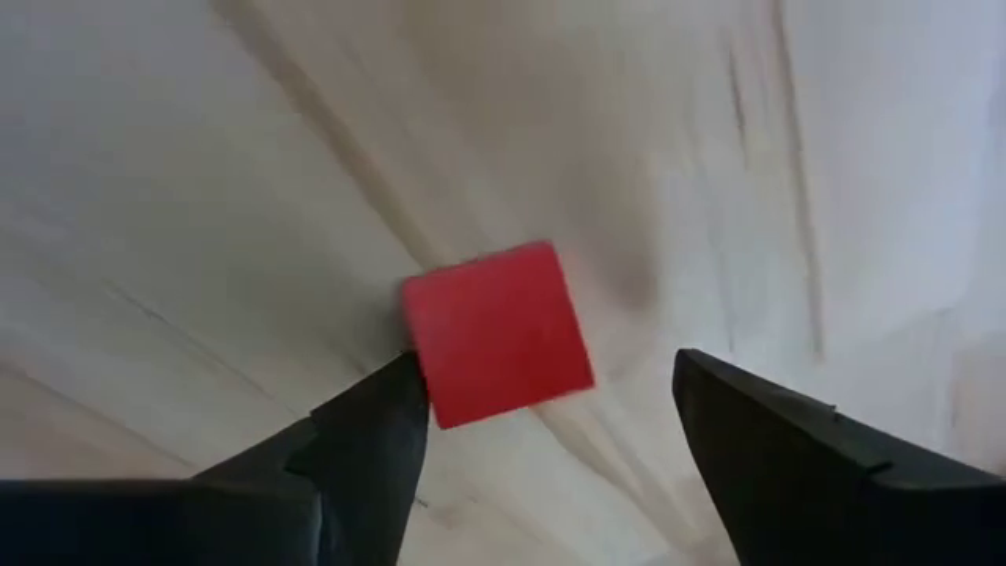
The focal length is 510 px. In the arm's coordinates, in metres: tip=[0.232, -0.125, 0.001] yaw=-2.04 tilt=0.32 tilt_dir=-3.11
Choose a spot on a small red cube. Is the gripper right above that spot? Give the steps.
Small red cube: at (499, 332)
Where the gripper would land: (561, 372)
Offset right in the image ≈ -0.013 m
Offset up in the image ≈ 0.013 m
Image right, in the arm's axes = (cos(yaw), sin(yaw)) = (cos(-2.04), sin(-2.04)) = (-0.452, -0.892)
Image up, in the arm's axes = (-sin(yaw), cos(yaw)) = (0.892, -0.452)
Move = offset right × image right + offset up × image up = -0.013 × (-0.452, -0.892) + 0.013 × (0.892, -0.452) = (0.017, 0.006) m
Target = tip + move = (0.232, -0.125) + (0.017, 0.006) = (0.249, -0.119) m
Length of the move = √(0.017² + 0.006²) = 0.018 m
Lined up (within 0.02 m)? 0.018 < 0.02, so yes
